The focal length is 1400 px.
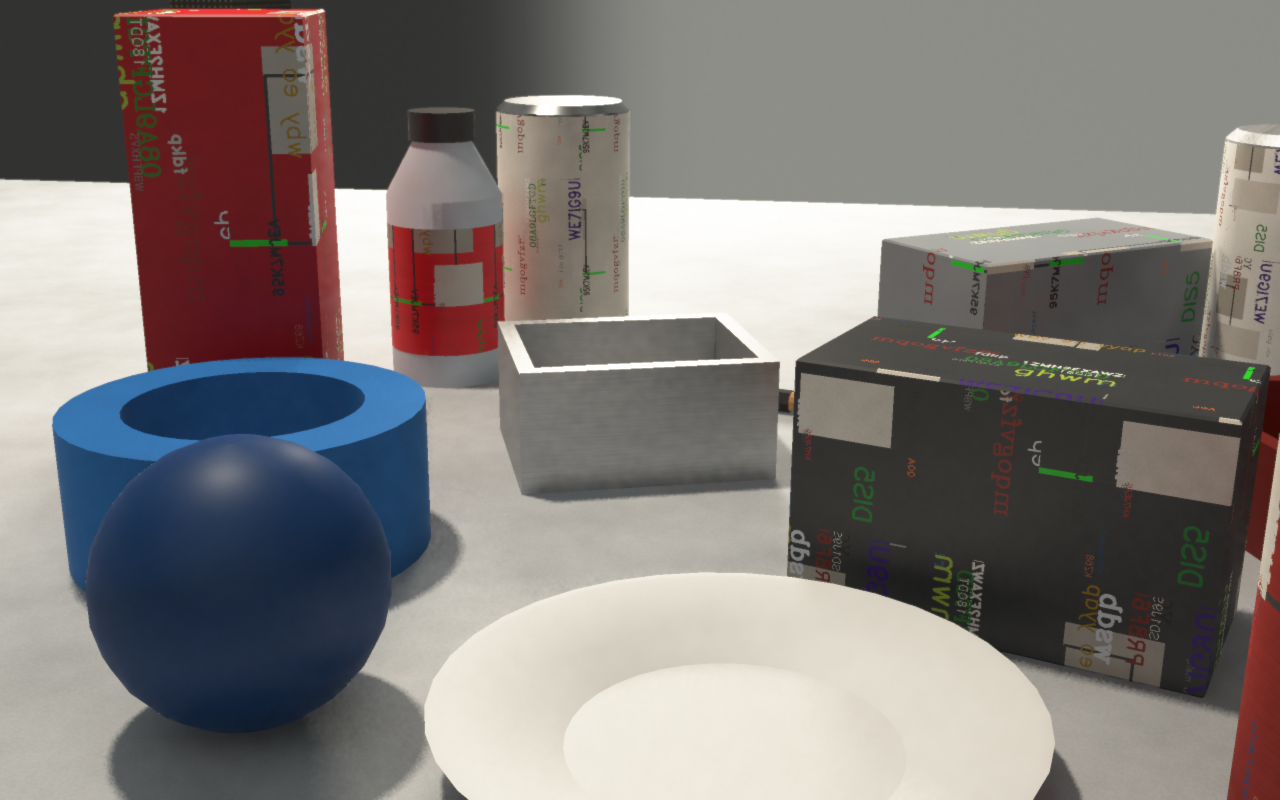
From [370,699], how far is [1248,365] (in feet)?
0.850

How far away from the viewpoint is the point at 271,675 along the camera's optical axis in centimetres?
31.8

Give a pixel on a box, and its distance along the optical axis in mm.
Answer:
(231,183), 506 mm

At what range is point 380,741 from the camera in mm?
343

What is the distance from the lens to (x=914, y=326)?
0.437 meters

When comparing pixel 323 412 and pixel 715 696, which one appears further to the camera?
pixel 323 412

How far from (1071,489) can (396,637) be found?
7.49 inches

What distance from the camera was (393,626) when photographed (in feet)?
1.326

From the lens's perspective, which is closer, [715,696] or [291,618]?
[291,618]

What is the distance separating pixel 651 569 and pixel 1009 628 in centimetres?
11.4

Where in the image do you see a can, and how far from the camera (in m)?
(564, 206), 0.676 m

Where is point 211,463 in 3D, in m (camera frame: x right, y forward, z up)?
(-0.099, 0.325, -0.015)

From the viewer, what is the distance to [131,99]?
0.493 meters

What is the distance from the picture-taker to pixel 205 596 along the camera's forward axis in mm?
309

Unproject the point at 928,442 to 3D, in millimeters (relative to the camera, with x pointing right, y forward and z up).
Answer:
(80, 386, -12)

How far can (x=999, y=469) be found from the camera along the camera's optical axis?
378 mm

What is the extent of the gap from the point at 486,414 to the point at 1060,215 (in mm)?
684

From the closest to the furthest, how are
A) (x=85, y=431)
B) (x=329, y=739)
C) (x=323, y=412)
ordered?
1. (x=329, y=739)
2. (x=85, y=431)
3. (x=323, y=412)

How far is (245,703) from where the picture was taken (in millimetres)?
320
